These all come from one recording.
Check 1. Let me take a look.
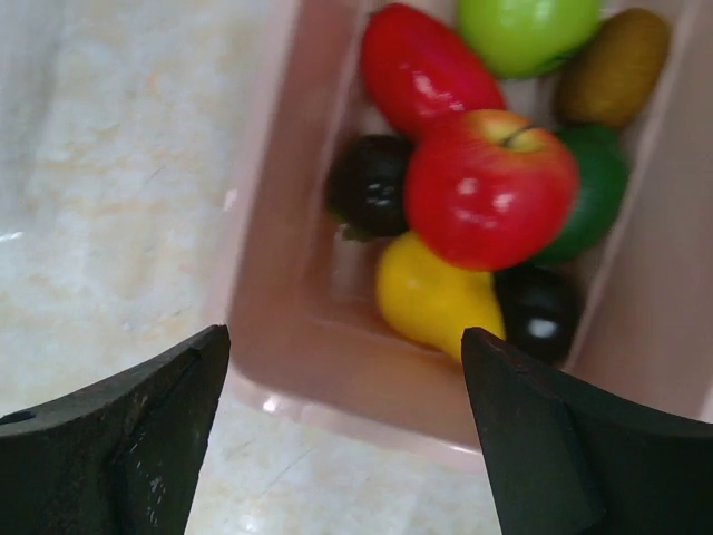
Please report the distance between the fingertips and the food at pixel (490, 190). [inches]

3.7

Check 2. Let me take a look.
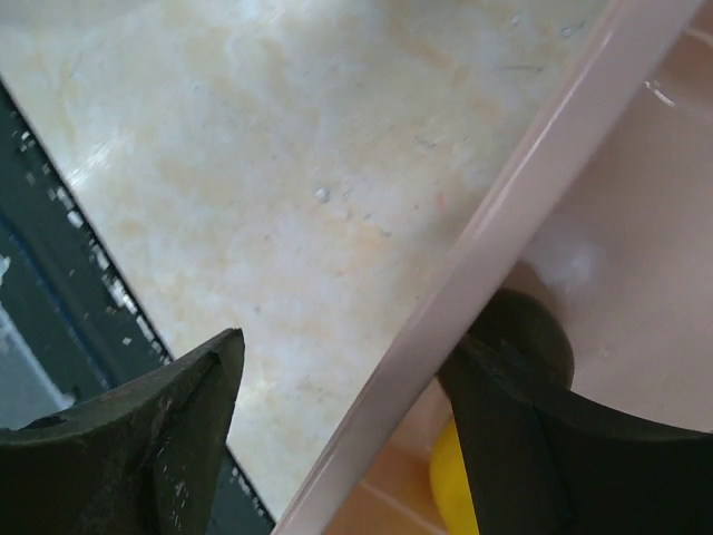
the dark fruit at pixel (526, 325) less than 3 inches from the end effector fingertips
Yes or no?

no

